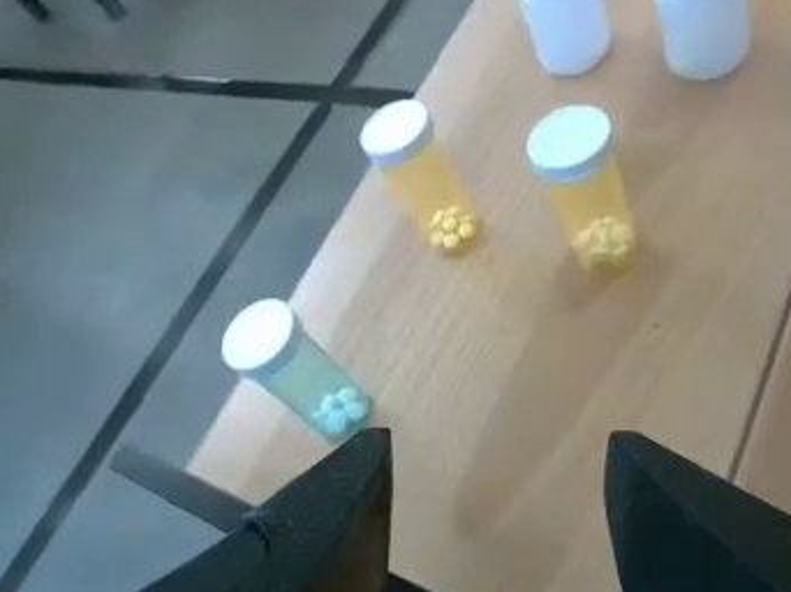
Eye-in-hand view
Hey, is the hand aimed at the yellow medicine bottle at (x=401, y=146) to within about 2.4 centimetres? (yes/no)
No
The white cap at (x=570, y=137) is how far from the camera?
23.2 centimetres
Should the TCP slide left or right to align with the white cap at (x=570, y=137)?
Right
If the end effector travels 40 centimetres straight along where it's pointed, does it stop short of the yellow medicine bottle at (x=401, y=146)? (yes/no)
No
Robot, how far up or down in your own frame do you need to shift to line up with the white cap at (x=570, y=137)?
3.4 centimetres up
